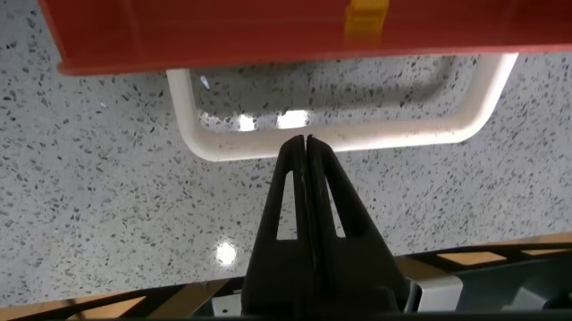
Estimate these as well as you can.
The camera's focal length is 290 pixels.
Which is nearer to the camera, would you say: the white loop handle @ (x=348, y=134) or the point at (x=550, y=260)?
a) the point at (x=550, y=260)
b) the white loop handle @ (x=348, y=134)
b)
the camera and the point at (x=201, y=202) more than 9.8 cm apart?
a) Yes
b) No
a)
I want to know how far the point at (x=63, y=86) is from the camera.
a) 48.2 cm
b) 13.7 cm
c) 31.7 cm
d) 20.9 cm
b)
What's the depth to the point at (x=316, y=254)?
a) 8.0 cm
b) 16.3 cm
a)
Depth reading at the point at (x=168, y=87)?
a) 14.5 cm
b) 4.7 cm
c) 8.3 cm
a)
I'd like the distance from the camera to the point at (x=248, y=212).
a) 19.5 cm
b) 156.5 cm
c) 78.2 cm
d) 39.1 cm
a)
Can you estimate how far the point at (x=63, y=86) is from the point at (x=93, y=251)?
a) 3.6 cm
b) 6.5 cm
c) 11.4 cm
c)
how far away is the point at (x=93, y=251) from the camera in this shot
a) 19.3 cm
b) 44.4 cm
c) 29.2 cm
a)
